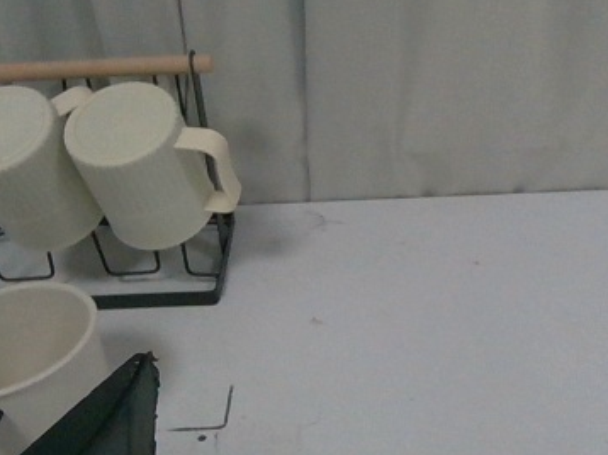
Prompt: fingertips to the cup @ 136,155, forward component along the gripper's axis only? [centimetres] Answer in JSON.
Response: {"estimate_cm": 29.9}

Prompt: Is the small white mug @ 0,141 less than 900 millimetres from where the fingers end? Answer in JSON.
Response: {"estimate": true}

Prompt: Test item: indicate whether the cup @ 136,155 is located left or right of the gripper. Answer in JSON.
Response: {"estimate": "left"}

